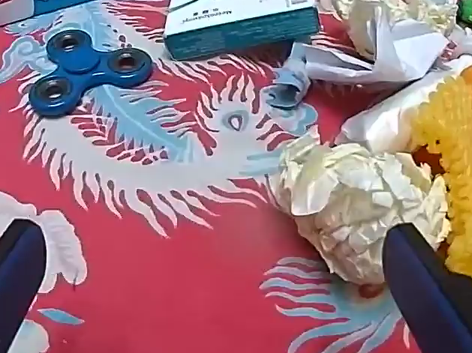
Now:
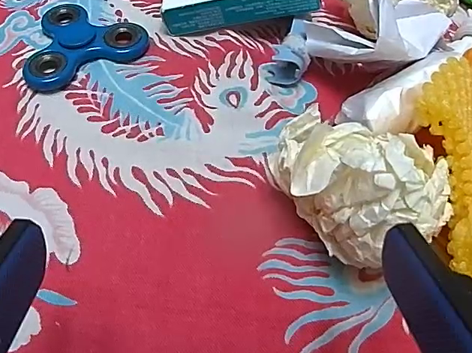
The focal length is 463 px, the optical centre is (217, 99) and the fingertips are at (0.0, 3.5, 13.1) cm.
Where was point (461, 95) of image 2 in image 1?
[457, 114]
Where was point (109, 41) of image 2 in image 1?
[113, 66]
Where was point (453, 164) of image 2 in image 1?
[450, 181]
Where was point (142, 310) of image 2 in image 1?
[147, 328]
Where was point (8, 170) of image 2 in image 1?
[15, 193]
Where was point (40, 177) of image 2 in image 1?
[47, 199]
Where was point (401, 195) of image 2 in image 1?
[398, 213]
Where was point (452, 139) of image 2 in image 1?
[448, 157]
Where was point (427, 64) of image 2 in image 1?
[424, 84]
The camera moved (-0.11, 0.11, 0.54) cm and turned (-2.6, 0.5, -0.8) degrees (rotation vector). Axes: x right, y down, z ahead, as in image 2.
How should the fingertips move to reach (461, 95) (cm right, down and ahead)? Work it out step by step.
Same point in image 1: (457, 114)
Lens distortion: too large to triangulate
Depth by eye ≈ 17.1 cm
Right of the camera ≈ 10.0 cm
Down from the camera ≈ -0.2 cm
From the fingertips = (right, down, depth) − fingertips = (10.0, -0.2, 17.1) − (0.0, 3.5, 13.1) = (10.0, -3.7, 4.0) cm
Would the fingertips close on that exact spot? no
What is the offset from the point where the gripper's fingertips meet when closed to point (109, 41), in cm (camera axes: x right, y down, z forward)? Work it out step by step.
Same point in image 1: (113, 66)
Lens distortion: small
With the camera's turn undone = (113, 66) rotated by (2.6, -0.5, 0.8) degrees = (109, 43)
Disparity in y = 43 − 41 = 2 px, too small to triangulate
Depth by eye ≈ 25.2 cm
Right of the camera = (x − centre x) × depth ÷ focal length = (109 − 217) × 25.2 ÷ 463 = -5.9 cm
Down from the camera = (y − centre y) × depth ÷ focal length = (41 − 99) × 25.2 ÷ 463 = -3.2 cm
From the fingertips = (right, down, depth) − fingertips = (-5.9, -3.2, 25.2) − (0.0, 3.5, 13.1) = (-5.9, -6.7, 12.1) cm
Would the fingertips close on that exact spot? no
